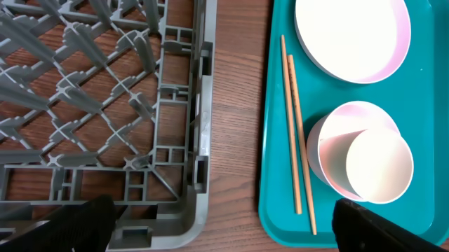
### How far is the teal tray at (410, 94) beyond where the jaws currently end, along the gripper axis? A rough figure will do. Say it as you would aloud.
Two hundred seventy millimetres.

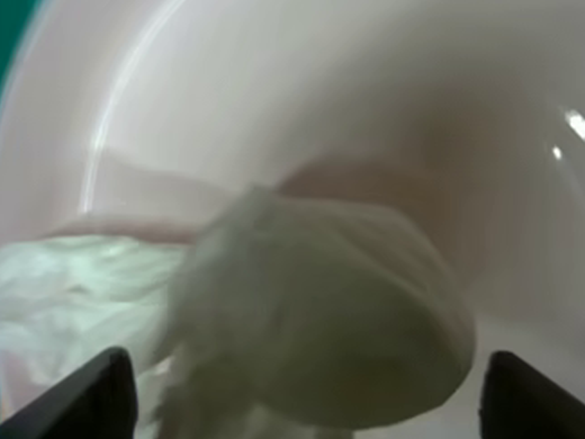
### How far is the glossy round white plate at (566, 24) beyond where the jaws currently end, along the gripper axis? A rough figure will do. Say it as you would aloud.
Forty-three millimetres.

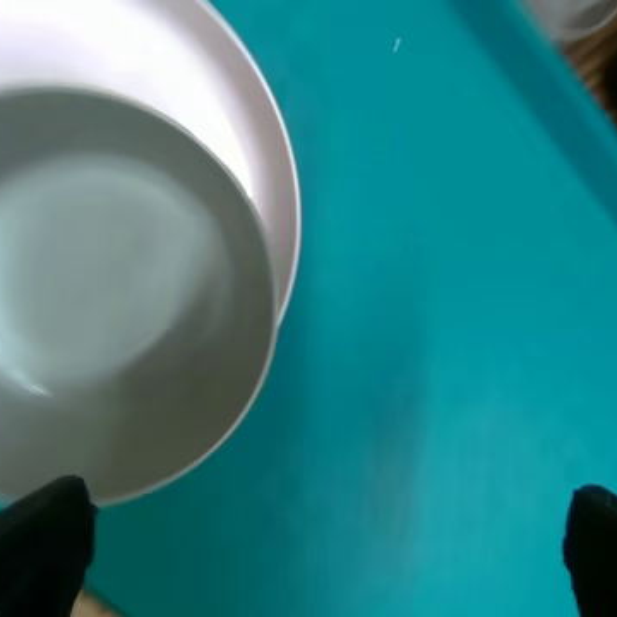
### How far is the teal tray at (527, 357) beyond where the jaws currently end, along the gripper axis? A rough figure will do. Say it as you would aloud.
One hundred thirty-four millimetres.

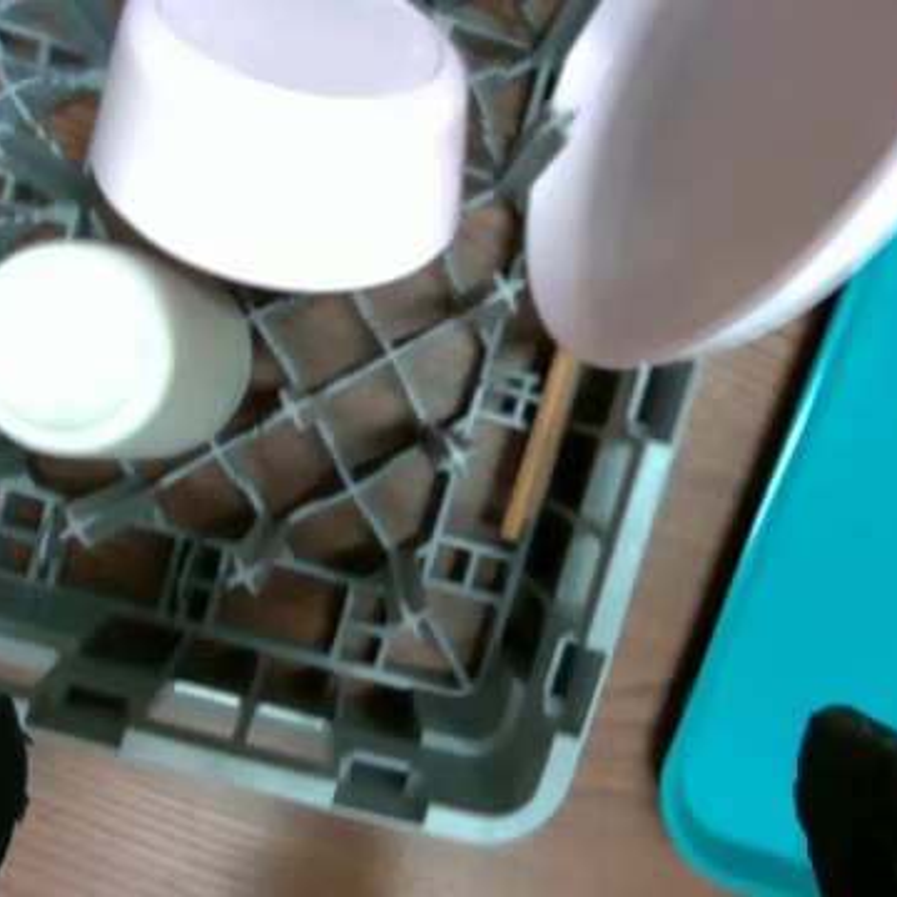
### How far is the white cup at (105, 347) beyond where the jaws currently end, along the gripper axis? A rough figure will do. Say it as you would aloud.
One hundred thirty-four millimetres.

